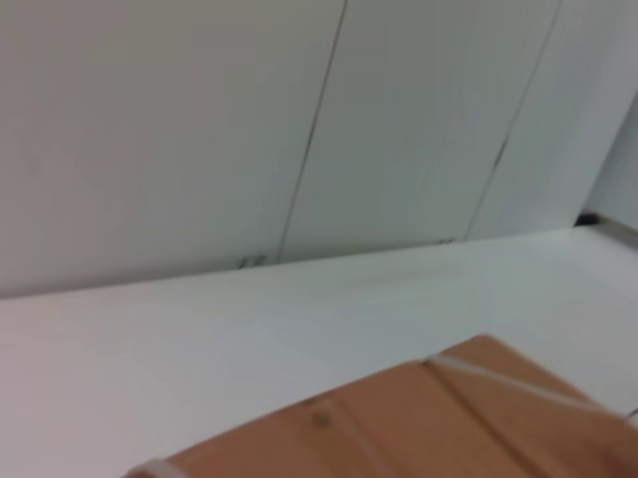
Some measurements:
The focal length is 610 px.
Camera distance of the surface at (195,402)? 420 millimetres
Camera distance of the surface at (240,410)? 424 millimetres
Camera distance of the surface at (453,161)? 759 millimetres
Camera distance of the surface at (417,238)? 788 millimetres
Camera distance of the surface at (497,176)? 835 millimetres
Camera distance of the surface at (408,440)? 418 millimetres
